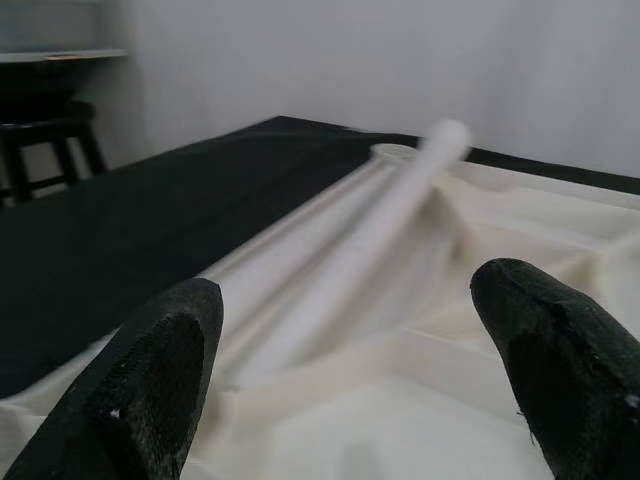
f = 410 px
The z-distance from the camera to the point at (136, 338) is 2.8 in.
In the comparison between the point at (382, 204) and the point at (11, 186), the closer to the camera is the point at (382, 204).
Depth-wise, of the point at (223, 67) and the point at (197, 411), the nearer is the point at (197, 411).
